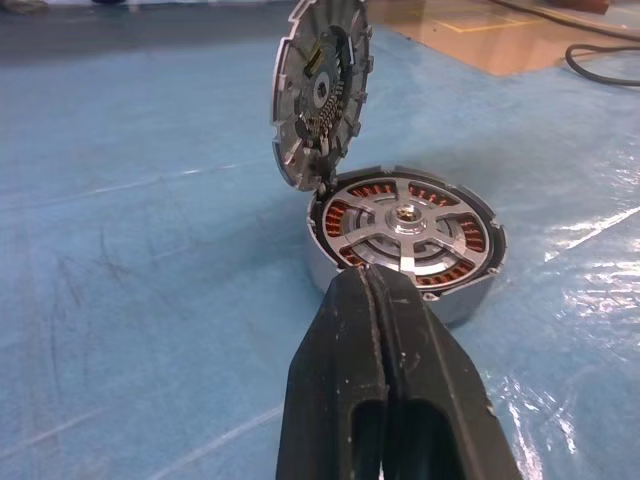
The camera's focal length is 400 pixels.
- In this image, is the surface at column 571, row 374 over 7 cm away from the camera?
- yep
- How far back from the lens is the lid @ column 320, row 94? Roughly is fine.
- 18 cm
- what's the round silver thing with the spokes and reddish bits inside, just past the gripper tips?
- It looks like an opened electric motor with copper windings showing between the spokes.
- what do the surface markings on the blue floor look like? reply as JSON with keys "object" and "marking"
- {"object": "blue floor", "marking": "scuffs and pale lines"}
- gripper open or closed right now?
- The gripper is closed, with its two black fingers together.
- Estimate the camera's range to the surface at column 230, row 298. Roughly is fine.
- 19 cm
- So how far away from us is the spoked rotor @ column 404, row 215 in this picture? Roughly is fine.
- 19 cm
